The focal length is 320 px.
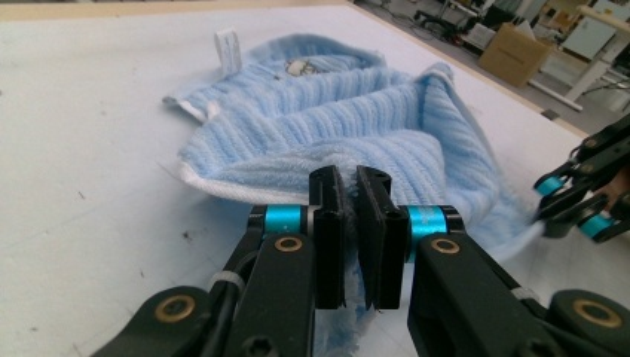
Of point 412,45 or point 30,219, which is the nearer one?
point 30,219

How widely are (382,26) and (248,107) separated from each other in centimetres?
43.2

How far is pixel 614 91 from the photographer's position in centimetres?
296.3

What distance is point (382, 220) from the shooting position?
0.075 m

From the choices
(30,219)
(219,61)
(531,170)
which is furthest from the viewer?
(531,170)

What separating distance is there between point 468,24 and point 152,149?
11.667 feet

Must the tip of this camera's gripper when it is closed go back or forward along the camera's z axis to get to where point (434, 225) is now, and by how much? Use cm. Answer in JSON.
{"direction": "back", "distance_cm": 3.3}

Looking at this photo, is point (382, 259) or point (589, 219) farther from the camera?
point (589, 219)

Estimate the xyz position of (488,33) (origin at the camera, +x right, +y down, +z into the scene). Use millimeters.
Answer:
(1564, -1313, 2897)

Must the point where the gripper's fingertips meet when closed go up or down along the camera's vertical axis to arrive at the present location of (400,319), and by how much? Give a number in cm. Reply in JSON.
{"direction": "down", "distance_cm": 6.5}

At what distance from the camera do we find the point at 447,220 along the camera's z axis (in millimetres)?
82

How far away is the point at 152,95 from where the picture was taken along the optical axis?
0.237 meters

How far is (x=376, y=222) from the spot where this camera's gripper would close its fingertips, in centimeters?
3.7

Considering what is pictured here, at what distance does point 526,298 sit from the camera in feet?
0.207

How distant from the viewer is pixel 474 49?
3.016 meters

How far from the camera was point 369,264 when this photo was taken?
81mm

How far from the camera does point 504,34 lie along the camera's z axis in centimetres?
266.1

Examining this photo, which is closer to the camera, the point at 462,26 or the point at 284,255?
the point at 284,255

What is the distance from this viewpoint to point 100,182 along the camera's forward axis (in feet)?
0.566

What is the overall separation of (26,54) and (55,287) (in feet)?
0.635

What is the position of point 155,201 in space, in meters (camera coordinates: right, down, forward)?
(-0.087, 0.012, 0.174)

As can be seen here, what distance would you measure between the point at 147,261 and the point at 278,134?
100 millimetres

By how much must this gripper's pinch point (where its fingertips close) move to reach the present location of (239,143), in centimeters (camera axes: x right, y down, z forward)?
(-5.4, -2.8, 7.7)

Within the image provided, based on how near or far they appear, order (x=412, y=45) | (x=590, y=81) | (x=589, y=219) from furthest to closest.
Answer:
(x=590, y=81) > (x=412, y=45) > (x=589, y=219)

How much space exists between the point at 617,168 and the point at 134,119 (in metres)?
0.326

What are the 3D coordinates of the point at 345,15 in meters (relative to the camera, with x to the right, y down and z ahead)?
(0.049, -0.267, 0.527)

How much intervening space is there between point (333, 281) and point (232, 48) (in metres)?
0.236
